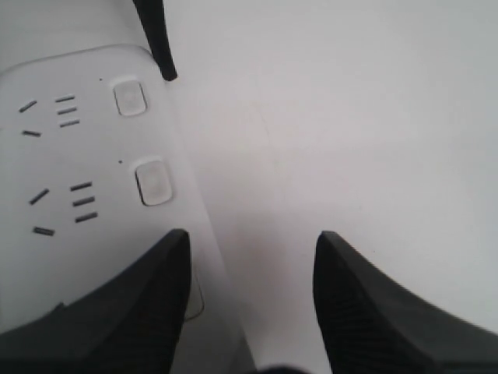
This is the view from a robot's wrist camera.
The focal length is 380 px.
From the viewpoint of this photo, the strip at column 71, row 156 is 14.6 centimeters away.
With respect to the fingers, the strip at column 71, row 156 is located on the left.
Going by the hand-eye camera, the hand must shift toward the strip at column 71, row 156 up.
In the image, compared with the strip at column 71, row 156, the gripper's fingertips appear lower.
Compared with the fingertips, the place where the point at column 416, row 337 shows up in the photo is lower.
